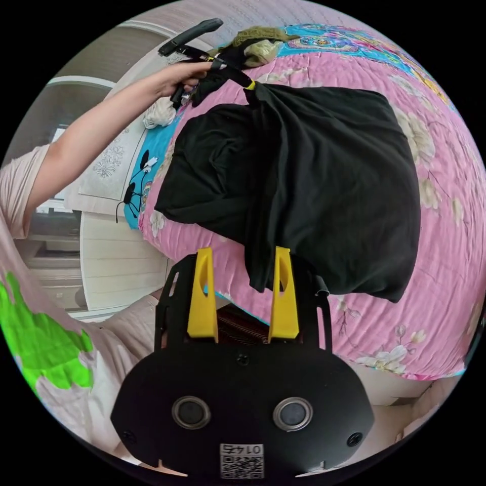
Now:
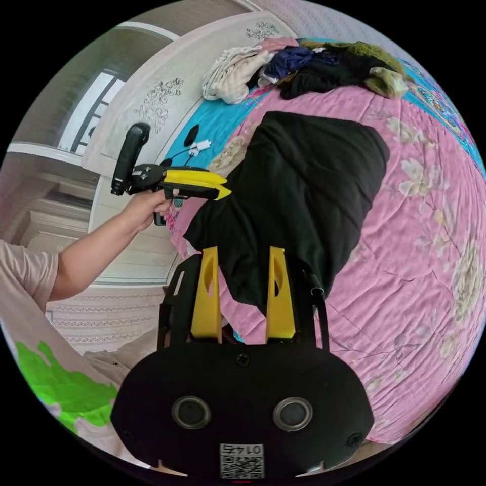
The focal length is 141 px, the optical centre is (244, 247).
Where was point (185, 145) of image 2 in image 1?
[141, 167]
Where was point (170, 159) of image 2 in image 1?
[133, 183]
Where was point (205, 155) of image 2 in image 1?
[155, 168]
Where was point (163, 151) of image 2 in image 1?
[127, 178]
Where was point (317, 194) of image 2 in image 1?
[203, 145]
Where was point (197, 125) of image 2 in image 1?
[147, 150]
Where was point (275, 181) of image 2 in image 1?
[183, 154]
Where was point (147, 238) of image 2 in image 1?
[133, 262]
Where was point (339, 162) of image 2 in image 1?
[214, 123]
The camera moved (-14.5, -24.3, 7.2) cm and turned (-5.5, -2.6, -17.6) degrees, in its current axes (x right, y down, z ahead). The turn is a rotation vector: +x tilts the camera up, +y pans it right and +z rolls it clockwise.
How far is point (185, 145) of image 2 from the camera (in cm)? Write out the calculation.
In image 1: (141, 167)
Lens distortion: too large to triangulate
Depth by eye ~ 63.8 cm
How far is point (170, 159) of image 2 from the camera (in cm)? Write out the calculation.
In image 1: (133, 183)
Lens distortion: too large to triangulate
Depth by eye ~ 70.2 cm
